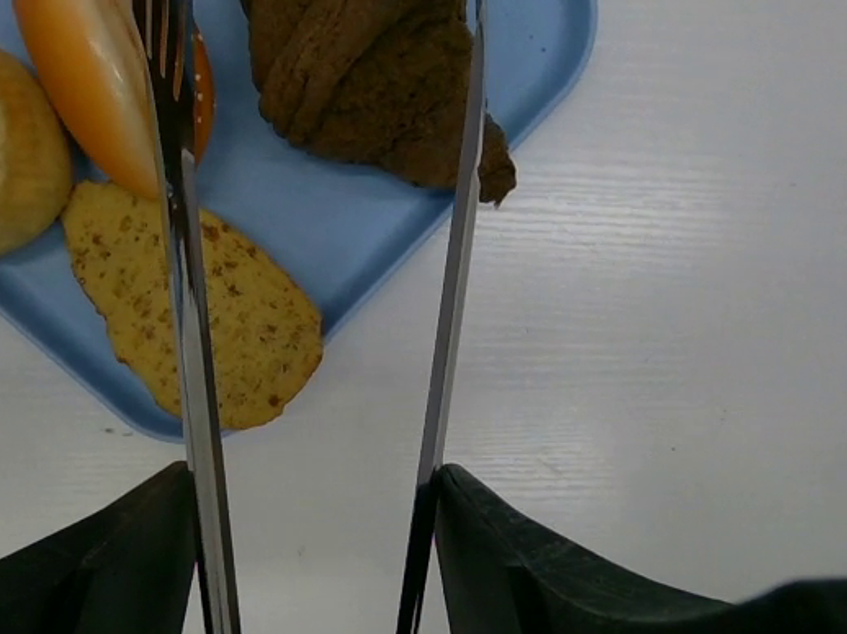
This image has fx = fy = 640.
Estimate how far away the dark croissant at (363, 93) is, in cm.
18.6
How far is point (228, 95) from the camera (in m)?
0.218
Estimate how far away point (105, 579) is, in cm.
8.8
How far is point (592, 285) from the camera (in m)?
0.241
